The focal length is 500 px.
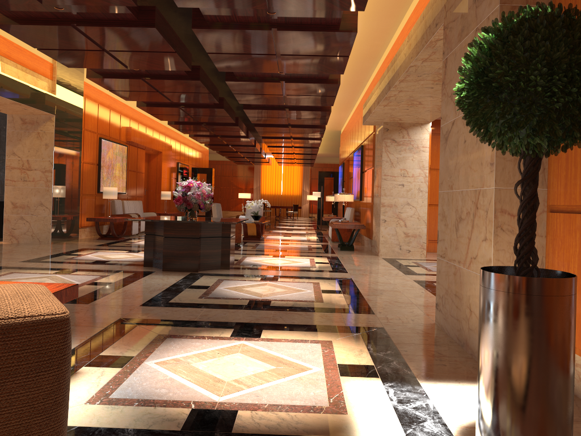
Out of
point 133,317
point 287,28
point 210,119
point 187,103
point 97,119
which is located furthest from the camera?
point 210,119

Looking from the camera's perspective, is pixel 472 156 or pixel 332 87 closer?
pixel 472 156

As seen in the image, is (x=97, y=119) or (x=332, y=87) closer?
(x=332, y=87)

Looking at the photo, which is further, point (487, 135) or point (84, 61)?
point (84, 61)

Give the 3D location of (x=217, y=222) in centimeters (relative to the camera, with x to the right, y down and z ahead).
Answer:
(-103, 34, 709)

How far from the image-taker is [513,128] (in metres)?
2.08

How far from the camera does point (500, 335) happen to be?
6.99 feet

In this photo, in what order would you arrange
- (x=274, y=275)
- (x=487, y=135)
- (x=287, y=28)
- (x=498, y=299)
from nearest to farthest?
(x=498, y=299), (x=487, y=135), (x=287, y=28), (x=274, y=275)

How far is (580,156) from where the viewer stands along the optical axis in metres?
2.84

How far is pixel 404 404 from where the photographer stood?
8.82 feet

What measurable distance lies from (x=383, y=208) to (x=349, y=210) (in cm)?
335

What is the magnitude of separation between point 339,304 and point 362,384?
231 centimetres

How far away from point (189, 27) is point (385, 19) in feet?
11.5

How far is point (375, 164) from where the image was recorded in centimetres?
1108

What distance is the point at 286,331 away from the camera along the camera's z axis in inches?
162

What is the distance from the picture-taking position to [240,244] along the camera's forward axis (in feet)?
38.9

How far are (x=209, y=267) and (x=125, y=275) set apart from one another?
1238 millimetres

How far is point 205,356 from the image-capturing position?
339cm

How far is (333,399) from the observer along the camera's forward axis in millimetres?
2718

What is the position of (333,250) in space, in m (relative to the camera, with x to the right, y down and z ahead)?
(0.97, 1.17, 11.28)

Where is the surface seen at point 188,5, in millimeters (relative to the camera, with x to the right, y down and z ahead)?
(-1175, -2212, 5798)

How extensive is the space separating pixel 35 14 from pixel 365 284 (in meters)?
5.54

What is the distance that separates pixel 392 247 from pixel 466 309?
6.51 m
